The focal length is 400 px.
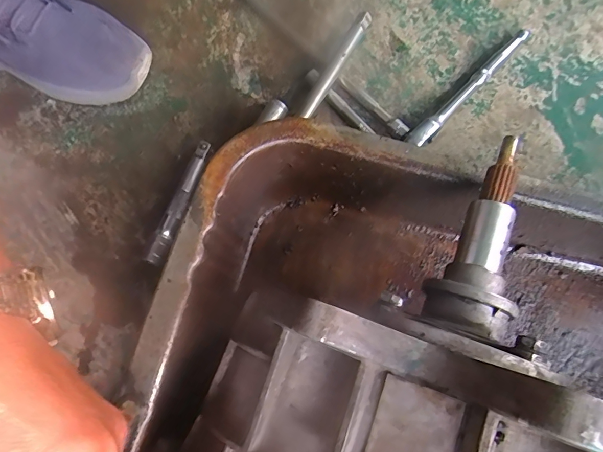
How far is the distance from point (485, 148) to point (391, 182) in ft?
0.516

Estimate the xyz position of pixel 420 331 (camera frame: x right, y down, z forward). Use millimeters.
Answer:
(57, 51, 193)

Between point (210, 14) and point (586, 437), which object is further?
point (210, 14)

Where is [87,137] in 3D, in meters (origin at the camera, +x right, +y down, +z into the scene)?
(-0.217, -0.089, 0.404)

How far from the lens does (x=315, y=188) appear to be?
354 mm

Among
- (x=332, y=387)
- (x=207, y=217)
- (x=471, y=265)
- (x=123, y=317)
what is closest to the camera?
(x=332, y=387)

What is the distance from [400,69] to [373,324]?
1.070 feet

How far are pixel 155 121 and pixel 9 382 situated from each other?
31.3 cm

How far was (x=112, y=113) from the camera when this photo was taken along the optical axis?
0.413m

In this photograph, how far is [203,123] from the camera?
41.8cm

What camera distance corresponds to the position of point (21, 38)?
14.31 inches

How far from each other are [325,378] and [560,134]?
0.357 m

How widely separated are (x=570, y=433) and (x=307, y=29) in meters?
0.422

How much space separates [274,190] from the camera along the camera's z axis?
348 mm

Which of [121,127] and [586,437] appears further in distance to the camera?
[121,127]

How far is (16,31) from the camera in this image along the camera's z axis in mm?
360

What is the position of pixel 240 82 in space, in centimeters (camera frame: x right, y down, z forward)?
(-6.5, -15.2, 42.2)

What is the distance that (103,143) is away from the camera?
401 millimetres

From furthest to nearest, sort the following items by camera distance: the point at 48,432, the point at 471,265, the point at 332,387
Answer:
the point at 471,265
the point at 332,387
the point at 48,432

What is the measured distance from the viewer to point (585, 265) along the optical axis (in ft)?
1.125

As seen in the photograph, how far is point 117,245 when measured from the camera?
37.7 cm

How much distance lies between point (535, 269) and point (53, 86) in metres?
0.489

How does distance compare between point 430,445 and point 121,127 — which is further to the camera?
point 121,127
